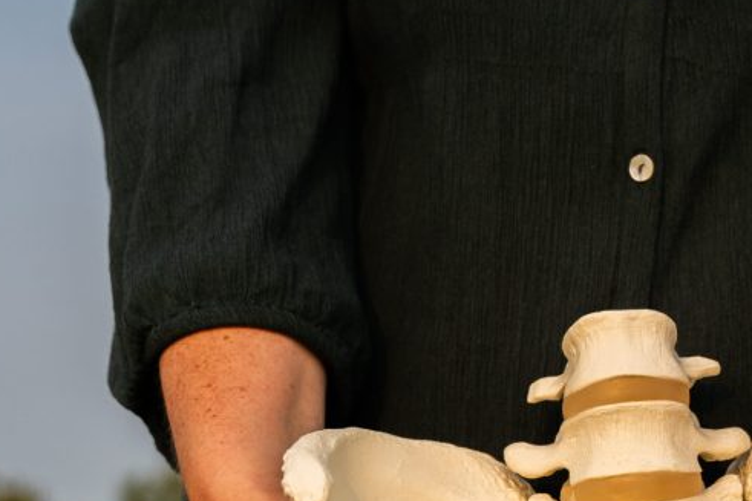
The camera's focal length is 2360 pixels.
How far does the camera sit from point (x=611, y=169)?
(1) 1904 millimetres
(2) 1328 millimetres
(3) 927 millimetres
3

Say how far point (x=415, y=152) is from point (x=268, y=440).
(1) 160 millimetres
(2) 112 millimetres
1

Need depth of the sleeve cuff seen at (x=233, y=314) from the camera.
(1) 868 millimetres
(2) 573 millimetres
1

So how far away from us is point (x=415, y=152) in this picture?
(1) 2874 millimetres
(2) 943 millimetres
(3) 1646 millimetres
2

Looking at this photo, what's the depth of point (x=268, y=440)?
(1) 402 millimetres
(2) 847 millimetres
2

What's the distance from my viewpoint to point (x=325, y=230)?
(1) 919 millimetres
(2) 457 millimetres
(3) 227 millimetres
1

